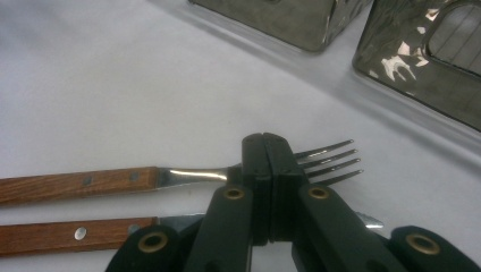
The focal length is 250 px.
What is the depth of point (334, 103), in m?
0.161
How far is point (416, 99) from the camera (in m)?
0.150
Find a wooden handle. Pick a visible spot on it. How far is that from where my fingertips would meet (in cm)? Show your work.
Where the fingertips would meet: at (259, 150), depth ~ 11.2 cm
Wooden handle: at (31, 189), depth ~ 13.5 cm
Forward = object depth - fingertip depth = 13.5 - 11.2 = 2.3 cm
Right of the fingertips ~ -12.4 cm
Down from the fingertips ~ 2.3 cm
Total distance = sqrt(forward**2 + right**2 + down**2) = sqrt(2.3**2 + (-12.4)**2 + 2.3**2) = 12.8 cm
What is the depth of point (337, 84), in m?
0.169
